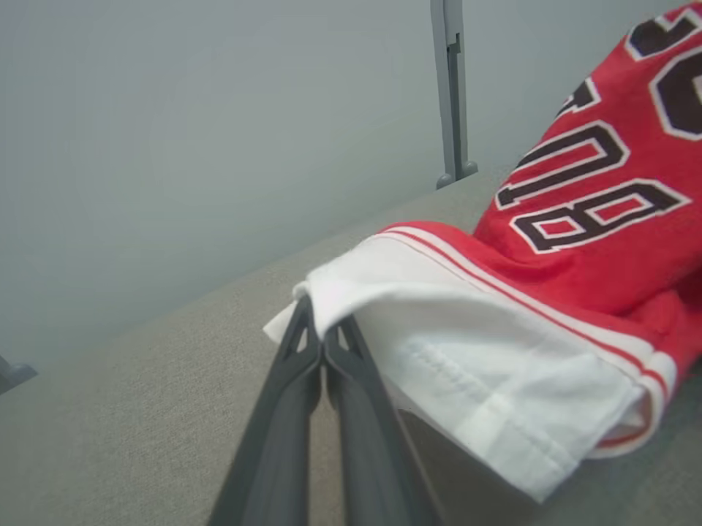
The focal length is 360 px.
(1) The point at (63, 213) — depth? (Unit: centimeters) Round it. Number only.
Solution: 53
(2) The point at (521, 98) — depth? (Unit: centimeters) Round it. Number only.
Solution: 82
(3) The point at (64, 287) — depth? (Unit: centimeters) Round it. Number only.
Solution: 58
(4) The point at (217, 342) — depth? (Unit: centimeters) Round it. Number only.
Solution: 31
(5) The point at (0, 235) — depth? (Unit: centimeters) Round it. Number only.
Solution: 50
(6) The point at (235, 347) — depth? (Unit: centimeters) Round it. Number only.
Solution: 30
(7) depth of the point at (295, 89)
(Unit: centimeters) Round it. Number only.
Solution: 61
